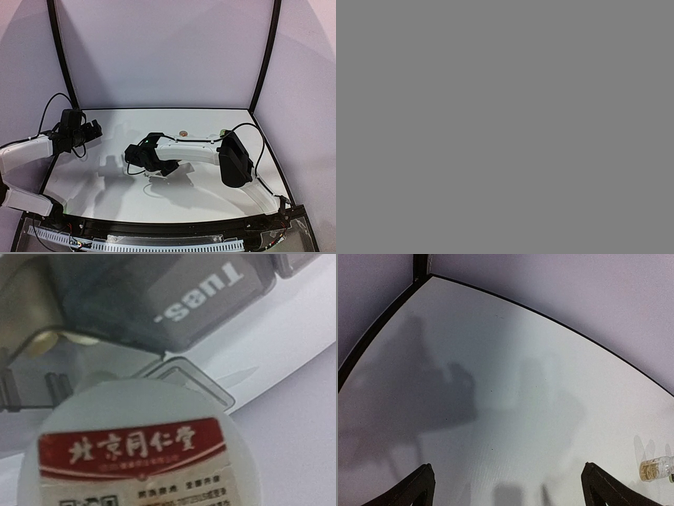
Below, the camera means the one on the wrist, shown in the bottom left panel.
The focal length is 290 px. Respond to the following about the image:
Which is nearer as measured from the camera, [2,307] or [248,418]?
[2,307]

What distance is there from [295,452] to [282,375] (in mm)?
173

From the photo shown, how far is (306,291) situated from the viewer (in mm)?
138

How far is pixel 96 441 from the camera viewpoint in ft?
0.20

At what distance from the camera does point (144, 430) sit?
64 mm

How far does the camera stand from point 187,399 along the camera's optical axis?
0.234ft

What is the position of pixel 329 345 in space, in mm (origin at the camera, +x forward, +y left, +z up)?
(458, -286, 55)

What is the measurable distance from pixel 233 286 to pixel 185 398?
1.24 inches

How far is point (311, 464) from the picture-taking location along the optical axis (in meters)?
0.49

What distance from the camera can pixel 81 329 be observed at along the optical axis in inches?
1.58

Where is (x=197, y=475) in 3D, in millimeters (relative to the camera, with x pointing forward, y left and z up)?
(63, -7, -21)

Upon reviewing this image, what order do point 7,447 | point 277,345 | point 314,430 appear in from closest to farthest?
point 7,447 < point 277,345 < point 314,430

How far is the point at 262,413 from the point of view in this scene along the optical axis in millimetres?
557

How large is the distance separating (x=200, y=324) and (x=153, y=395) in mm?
21

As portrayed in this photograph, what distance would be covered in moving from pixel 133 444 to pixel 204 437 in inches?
0.68

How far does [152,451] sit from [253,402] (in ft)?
1.75

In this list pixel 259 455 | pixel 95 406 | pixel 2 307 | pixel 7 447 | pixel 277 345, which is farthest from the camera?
pixel 259 455

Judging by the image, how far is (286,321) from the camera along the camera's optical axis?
17.0 centimetres

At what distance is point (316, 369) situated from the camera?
478mm

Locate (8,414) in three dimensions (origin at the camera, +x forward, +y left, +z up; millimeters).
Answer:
(102, 63, -15)

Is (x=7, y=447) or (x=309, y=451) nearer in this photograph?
(x=7, y=447)

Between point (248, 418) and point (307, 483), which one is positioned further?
point (248, 418)

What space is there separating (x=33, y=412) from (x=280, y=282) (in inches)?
4.61
